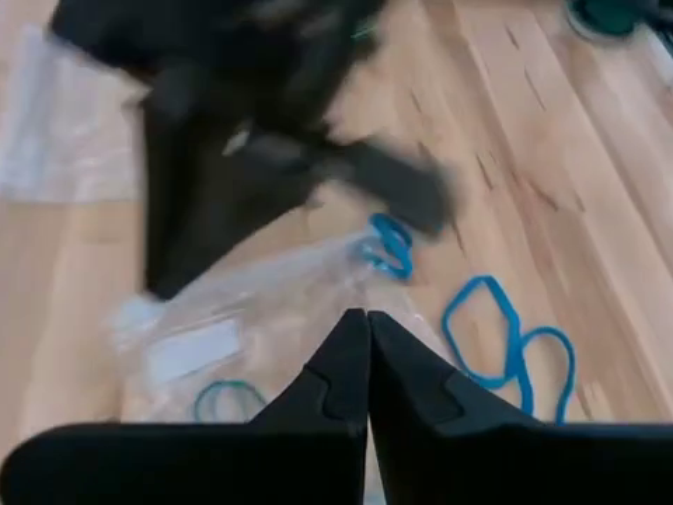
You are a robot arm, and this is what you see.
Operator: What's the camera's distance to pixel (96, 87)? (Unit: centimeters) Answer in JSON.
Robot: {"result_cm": 32.2}
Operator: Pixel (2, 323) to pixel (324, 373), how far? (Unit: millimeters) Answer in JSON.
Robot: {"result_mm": 232}
